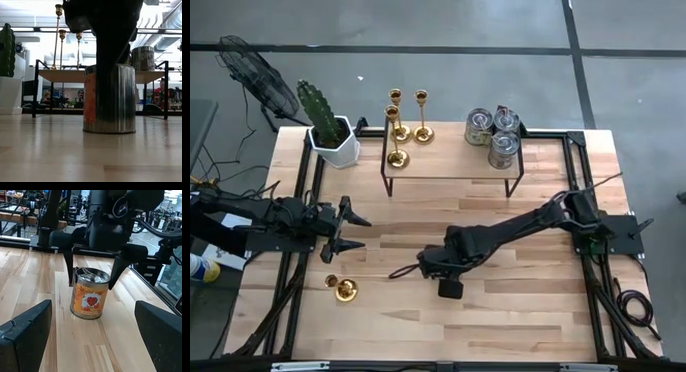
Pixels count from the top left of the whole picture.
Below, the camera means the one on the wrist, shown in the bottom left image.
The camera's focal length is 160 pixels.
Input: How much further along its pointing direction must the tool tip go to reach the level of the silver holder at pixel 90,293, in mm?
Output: 209 millimeters
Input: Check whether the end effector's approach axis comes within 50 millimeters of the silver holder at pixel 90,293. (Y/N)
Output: N
